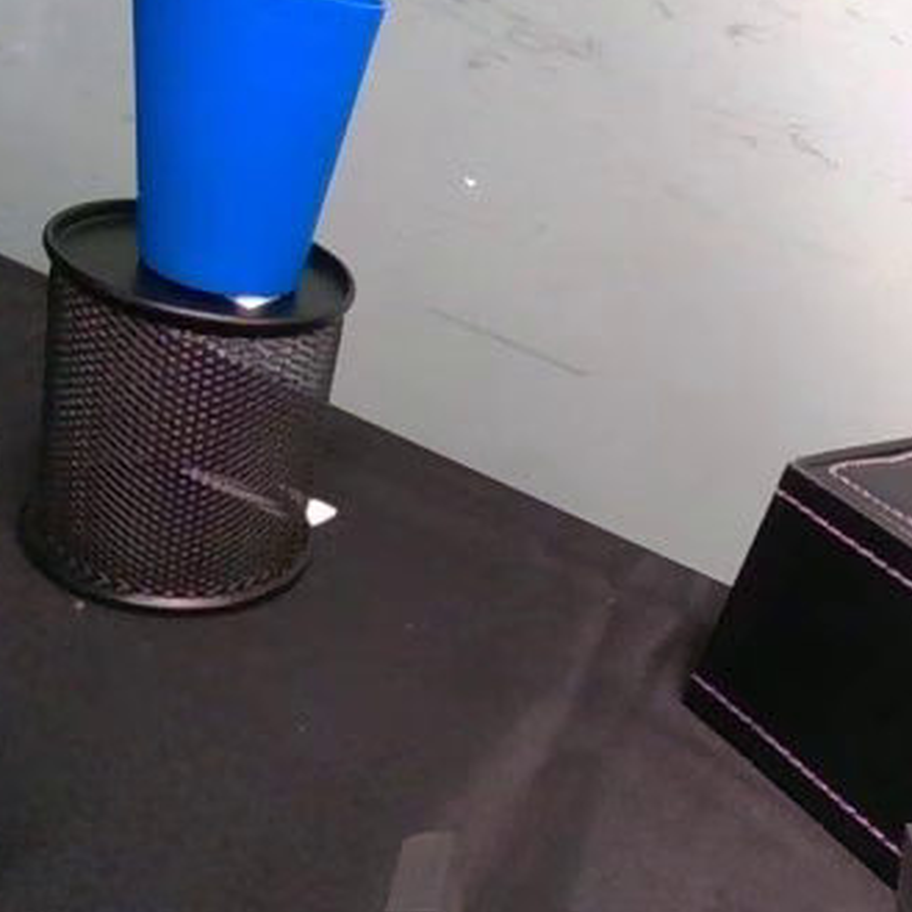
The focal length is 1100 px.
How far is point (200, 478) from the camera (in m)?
0.30
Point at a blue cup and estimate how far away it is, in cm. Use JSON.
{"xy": [253, 42], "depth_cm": 25.7}
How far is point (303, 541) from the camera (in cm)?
35.7
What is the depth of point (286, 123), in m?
0.27
